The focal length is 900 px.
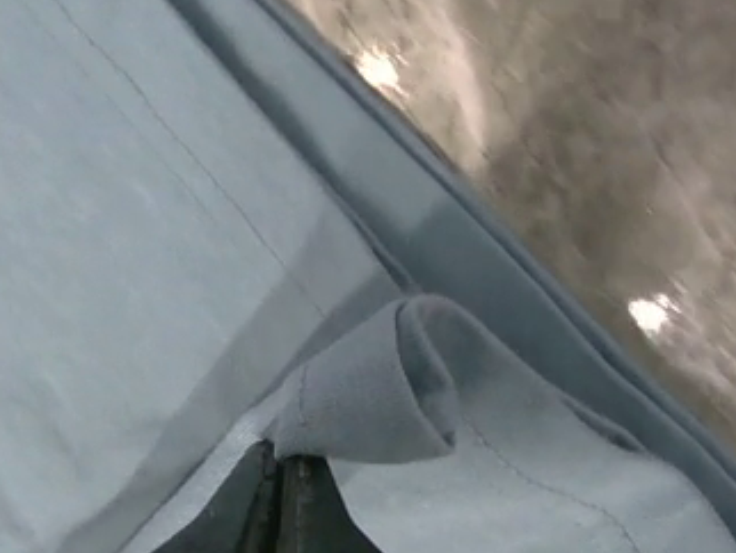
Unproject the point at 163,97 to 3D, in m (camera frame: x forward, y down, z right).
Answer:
(0.163, -0.032, -0.037)

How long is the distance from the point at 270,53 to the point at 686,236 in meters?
0.076

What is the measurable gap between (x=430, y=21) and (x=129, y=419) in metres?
0.108

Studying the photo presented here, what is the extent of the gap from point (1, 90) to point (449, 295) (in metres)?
0.094

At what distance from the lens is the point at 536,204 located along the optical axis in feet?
0.512

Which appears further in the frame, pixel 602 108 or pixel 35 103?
pixel 35 103

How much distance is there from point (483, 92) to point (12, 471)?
14.7 cm

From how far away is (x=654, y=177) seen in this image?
14.9 centimetres

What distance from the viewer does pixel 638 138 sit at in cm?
14.7

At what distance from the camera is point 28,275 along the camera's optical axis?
188 millimetres

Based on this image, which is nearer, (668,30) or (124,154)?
(668,30)

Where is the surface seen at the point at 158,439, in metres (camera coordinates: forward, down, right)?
(0.198, 0.037, -0.047)

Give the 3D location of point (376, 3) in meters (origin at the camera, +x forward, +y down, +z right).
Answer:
(0.149, -0.044, 0.001)

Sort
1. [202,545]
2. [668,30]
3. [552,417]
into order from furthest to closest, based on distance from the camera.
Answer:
[552,417]
[668,30]
[202,545]

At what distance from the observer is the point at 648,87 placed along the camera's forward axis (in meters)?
0.144

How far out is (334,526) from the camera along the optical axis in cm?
10.2

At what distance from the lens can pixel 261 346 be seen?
0.590 feet

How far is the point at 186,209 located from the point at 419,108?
4.9 centimetres

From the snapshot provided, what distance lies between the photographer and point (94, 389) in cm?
19.7

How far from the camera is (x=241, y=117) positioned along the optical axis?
161 mm

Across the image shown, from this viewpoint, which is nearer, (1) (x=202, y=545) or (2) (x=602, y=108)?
(1) (x=202, y=545)

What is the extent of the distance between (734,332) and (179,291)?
0.340 feet

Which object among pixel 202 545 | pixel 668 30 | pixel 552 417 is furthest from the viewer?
pixel 552 417
